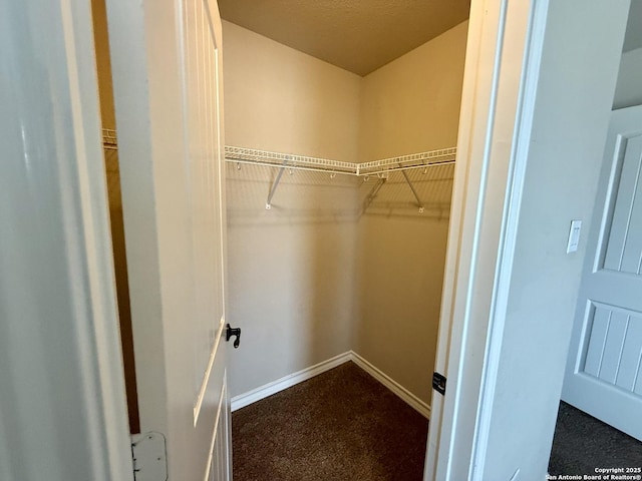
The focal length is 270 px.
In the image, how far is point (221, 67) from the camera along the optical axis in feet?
3.23

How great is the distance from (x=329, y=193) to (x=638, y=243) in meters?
1.96

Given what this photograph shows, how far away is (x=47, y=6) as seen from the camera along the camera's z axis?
9.2 inches

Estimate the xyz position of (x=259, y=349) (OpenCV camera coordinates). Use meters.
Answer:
(-0.45, 0.79, 1.96)

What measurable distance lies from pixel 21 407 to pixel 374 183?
2.10 meters

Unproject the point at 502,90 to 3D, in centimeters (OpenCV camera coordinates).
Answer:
(45, -37, 67)

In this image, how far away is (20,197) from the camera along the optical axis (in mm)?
246

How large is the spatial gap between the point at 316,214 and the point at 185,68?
5.21 feet

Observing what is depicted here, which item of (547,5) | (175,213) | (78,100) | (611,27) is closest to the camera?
(78,100)

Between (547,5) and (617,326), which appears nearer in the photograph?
(547,5)

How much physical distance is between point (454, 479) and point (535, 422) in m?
0.58

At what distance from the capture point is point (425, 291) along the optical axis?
5.87 ft

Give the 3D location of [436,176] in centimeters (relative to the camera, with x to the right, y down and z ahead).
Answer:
(73, -40, 170)

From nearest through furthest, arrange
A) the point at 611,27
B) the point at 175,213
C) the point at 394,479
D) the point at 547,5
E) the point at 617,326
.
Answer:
1. the point at 175,213
2. the point at 547,5
3. the point at 611,27
4. the point at 394,479
5. the point at 617,326

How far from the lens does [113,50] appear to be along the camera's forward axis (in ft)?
0.99

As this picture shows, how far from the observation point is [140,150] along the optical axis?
326 millimetres

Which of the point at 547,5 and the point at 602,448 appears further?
the point at 602,448

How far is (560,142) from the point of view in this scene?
838mm

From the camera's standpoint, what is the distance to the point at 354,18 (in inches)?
58.6

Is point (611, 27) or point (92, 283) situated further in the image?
point (611, 27)

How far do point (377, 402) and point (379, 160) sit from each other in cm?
177

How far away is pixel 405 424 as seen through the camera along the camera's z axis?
179 centimetres

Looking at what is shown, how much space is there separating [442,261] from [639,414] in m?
1.53
